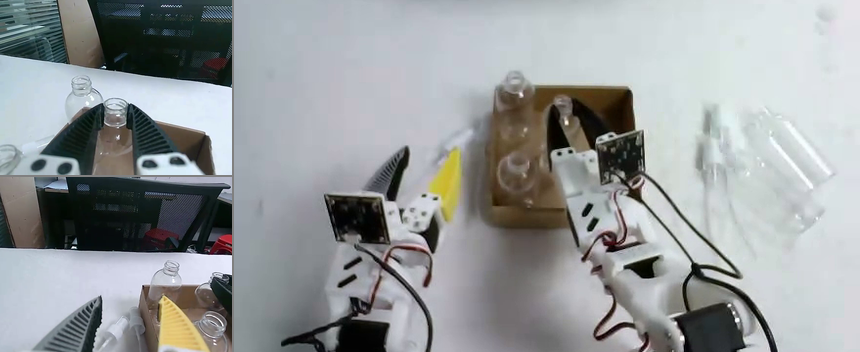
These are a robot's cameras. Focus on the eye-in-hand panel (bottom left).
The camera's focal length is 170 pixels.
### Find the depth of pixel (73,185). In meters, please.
0.639 meters.

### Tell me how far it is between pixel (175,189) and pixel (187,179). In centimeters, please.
179.0 centimeters.

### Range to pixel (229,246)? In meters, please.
1.567 meters.

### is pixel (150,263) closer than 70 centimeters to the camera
Yes.

